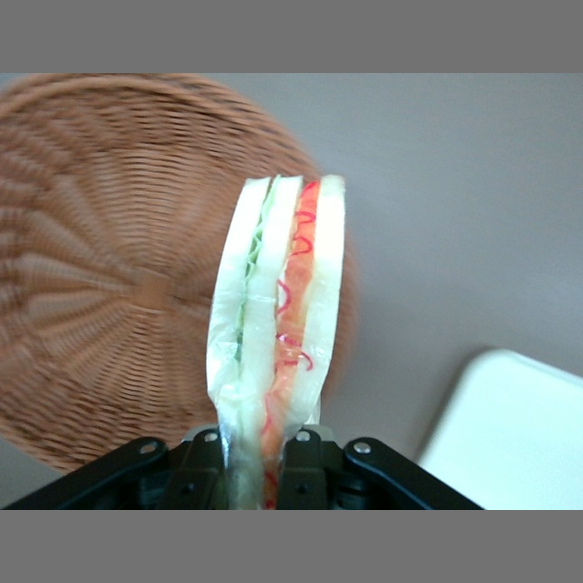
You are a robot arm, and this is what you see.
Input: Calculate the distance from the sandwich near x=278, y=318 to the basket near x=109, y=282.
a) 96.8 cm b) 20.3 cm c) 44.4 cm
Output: b
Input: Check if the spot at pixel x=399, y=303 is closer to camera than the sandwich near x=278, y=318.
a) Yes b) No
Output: b
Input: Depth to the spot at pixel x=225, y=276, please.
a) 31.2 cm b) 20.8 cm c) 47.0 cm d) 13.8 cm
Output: d
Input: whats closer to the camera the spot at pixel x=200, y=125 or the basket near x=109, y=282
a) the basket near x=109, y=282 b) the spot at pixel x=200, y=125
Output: b
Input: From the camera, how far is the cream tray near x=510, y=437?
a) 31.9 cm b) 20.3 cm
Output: a
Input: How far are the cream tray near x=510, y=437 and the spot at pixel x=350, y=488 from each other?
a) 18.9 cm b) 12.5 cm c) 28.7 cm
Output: c
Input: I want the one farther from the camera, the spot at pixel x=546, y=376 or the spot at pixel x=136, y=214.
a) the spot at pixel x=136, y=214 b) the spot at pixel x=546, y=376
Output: b
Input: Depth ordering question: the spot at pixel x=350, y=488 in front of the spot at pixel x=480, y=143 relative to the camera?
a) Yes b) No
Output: a
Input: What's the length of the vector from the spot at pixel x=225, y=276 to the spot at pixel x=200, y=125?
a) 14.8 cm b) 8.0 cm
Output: a
